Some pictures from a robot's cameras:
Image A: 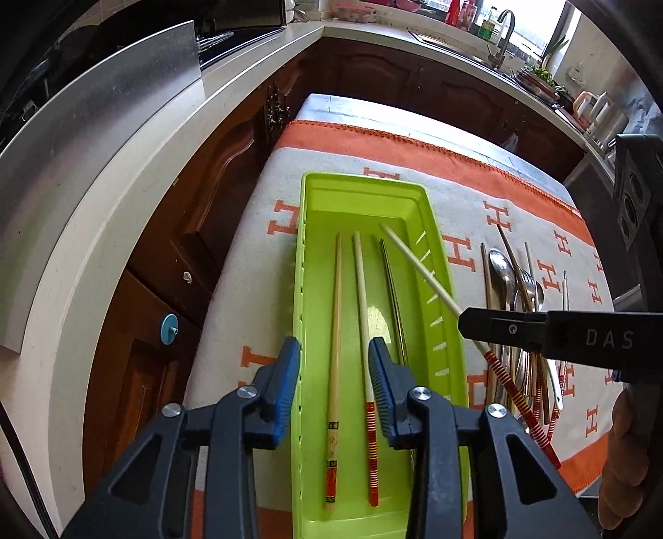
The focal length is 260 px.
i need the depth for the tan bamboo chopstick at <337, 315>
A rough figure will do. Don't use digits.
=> twenty centimetres
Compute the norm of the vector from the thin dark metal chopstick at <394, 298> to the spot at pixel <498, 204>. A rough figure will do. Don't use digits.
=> twenty-four centimetres
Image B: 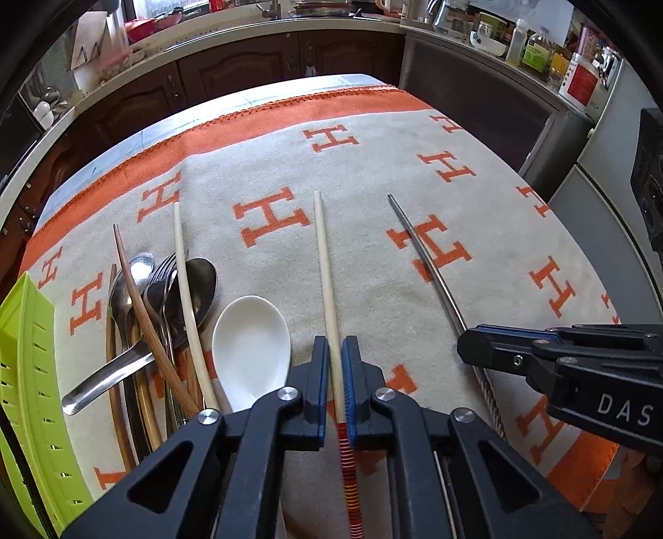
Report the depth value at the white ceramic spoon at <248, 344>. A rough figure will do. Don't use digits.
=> thirteen centimetres
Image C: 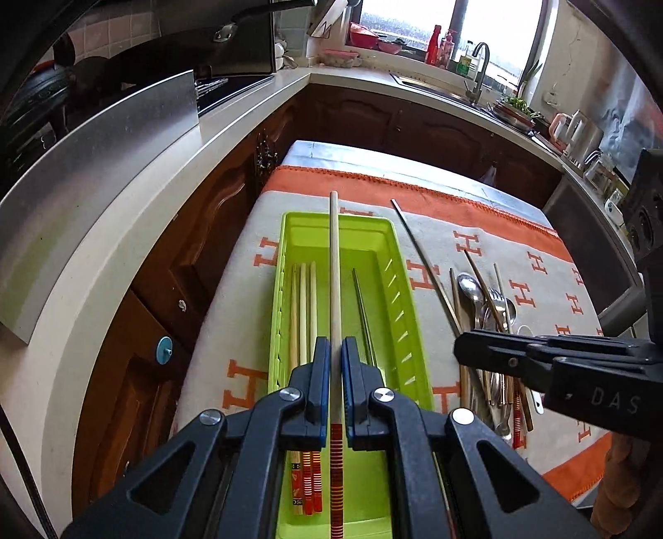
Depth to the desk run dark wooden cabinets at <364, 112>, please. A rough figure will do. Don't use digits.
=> seventy-one centimetres
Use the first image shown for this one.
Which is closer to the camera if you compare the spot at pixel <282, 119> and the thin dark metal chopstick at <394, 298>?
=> the thin dark metal chopstick at <394, 298>
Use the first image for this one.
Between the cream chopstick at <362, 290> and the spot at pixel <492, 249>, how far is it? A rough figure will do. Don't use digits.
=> eighteen centimetres
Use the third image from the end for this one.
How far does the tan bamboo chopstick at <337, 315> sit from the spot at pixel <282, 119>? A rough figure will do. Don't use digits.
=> forty-seven centimetres
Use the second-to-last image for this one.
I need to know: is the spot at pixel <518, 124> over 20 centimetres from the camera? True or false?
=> true
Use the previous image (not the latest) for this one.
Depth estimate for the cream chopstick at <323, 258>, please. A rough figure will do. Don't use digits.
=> fifteen centimetres
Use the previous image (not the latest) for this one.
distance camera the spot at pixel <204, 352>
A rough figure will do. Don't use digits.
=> twelve centimetres
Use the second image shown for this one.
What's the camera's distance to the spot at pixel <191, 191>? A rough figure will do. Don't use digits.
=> eighteen centimetres
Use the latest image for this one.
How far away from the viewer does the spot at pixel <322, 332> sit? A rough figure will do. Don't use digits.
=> twenty-three centimetres
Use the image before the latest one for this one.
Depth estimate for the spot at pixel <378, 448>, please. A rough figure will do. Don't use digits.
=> seven centimetres
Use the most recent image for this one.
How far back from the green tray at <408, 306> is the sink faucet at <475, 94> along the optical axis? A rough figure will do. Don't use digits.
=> sixty-three centimetres
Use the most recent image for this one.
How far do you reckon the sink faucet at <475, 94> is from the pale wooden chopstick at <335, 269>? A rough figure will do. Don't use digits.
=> one hundred thirty-four centimetres
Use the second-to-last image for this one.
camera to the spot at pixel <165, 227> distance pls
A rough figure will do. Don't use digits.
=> seventeen centimetres
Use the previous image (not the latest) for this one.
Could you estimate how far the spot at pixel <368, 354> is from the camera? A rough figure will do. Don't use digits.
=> thirteen centimetres
